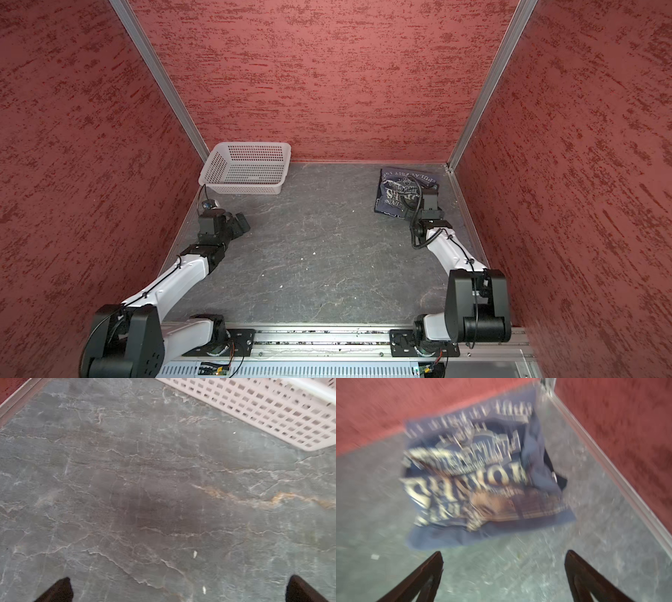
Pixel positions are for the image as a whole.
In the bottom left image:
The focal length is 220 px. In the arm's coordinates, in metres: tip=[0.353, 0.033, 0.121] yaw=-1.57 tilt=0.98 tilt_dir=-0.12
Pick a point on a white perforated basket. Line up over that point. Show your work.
White perforated basket: at (240, 384)
Where the gripper would land: (155, 592)
Gap right in the image: about 0.074 m
Gap up in the image: about 0.177 m
Image right, in the arm's axes = (cos(yaw), sin(yaw)) = (cos(-1.57), sin(-1.57)) = (0.001, -1.000)
Image up, in the arm's axes = (-sin(yaw), cos(yaw)) = (1.000, 0.001)
Move = gap right * image right + gap up * image up = 0.074 * (0.001, -1.000) + 0.177 * (1.000, 0.001) = (0.177, -0.074) m
Target = tip + move = (0.353, 0.033) + (0.177, -0.074) = (0.530, -0.041) m
Distance to move = sqrt(0.177^2 + (-0.074)^2) = 0.192 m
Lined up already (within 0.02 m)? 0.192 >= 0.02, so no
